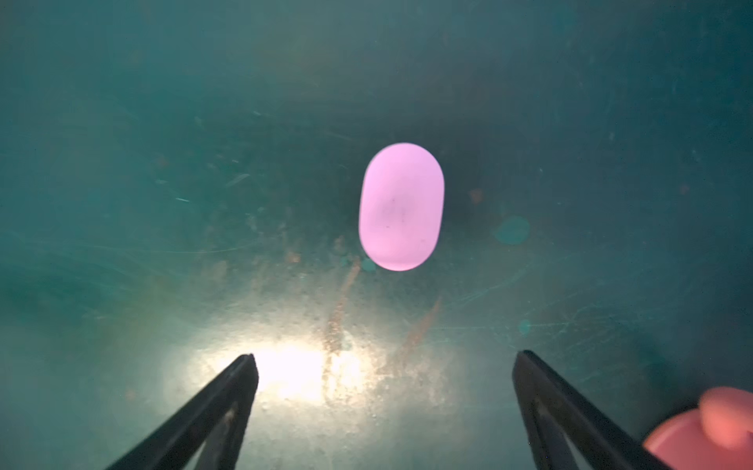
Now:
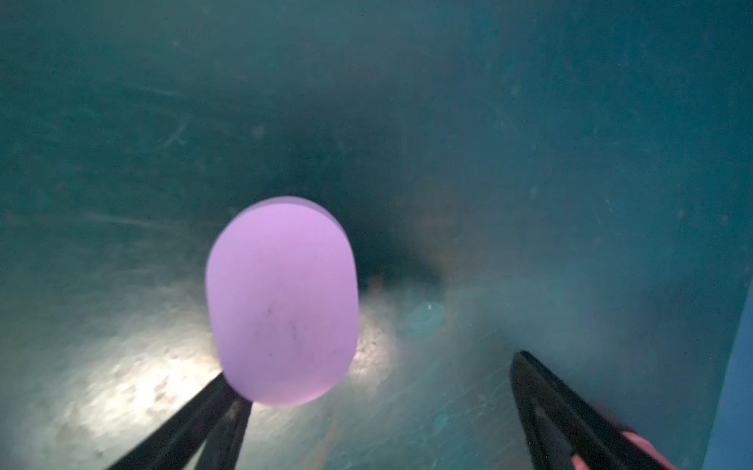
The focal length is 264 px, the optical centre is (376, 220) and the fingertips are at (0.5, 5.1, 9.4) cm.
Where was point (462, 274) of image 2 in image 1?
[544, 200]
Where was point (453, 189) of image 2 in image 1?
[538, 133]
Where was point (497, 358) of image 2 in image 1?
[578, 281]
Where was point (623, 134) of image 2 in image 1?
[706, 92]
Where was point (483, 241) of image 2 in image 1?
[563, 175]
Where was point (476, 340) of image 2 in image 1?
[557, 260]
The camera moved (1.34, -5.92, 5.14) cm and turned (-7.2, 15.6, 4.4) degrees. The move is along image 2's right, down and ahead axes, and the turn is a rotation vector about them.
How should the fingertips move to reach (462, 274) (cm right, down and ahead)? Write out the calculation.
Match in image 1: (544, 200)
Lens distortion: small
Corrected for the turn = (544, 200) rotated by (7.2, -15.6, -4.4) degrees = (455, 161)
Disparity in y = 161 − 274 = -113 px
Pixels from centre = 161 − 220 = -59 px
Depth = (focal length × move down − pixels from centre × move ahead) / disparity = (264 × (-5.92) − (-59) × 5.14) / (-113) = (-1562.88 − (-303.26)) / (-113) = -1259.62 / (-113) = 11.1 cm
Right of the camera = (x − centre x) × depth / focal length = (462 − 376) × 11.1 / 264 = 3.6 cm
Down from the camera = (y − centre y) × depth / focal length = (274 − 220) × 11.1 / 264 = 2.3 cm
Offset = (right, down, depth) − fingertips = (3.6, 2.3, 11.1) − (0.5, 5.1, 9.4) = (3.1, -2.8, 1.7) cm
Would the fingertips close on that exact spot? no
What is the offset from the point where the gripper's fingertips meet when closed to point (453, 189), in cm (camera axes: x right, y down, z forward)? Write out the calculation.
Match in image 1: (538, 133)
Lens distortion: small, but non-square pixels can throw off triangulation
Depth by eye ≈ 10.8 cm
Right of the camera = (x − centre x) × depth / focal length = (453 − 376) × 10.8 / 264 = 3.1 cm
Down from the camera = (y − centre y) × depth / focal length = (189 − 220) × 10.8 / 264 = -1.3 cm
Offset = (right, down, depth) − fingertips = (3.1, -1.3, 10.8) − (0.5, 5.1, 9.4) = (2.6, -6.4, 1.4) cm
Would the fingertips close on that exact spot? no
